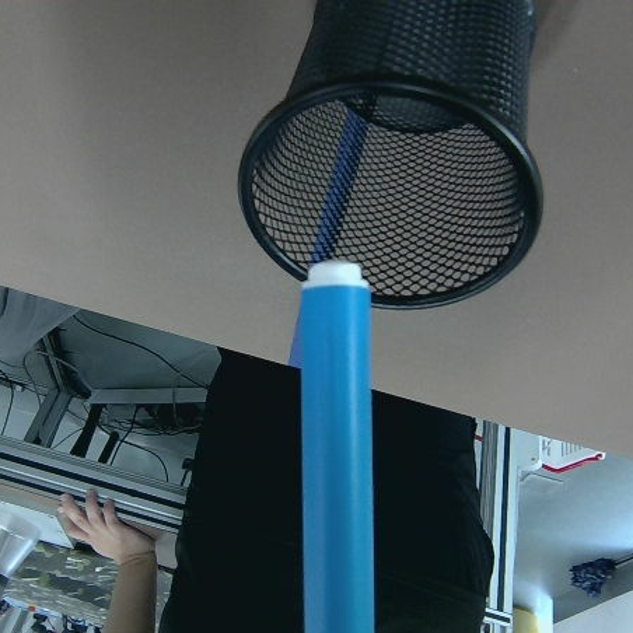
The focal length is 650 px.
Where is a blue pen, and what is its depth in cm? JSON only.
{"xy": [338, 475], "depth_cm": 12.1}
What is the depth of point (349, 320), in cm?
11.9
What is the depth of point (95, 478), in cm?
102.2
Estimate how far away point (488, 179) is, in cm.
22.4
